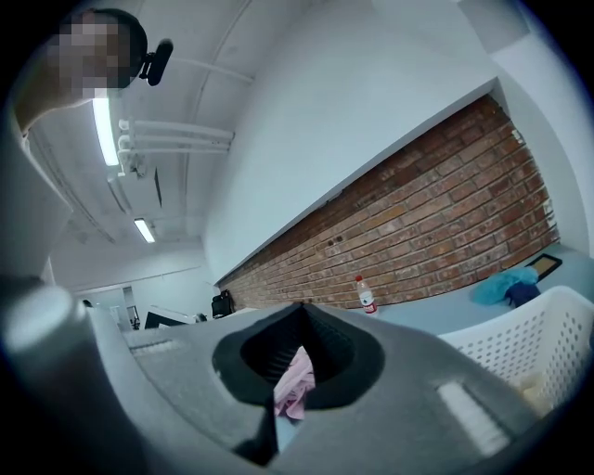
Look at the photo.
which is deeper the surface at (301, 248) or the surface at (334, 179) The surface at (301, 248).
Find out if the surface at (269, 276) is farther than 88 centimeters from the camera Yes.
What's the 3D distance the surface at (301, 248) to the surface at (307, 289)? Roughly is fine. Roughly 34 centimeters.
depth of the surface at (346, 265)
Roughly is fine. Roughly 80 centimeters.
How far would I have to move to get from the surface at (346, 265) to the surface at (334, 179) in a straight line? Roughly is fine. Roughly 49 centimeters.
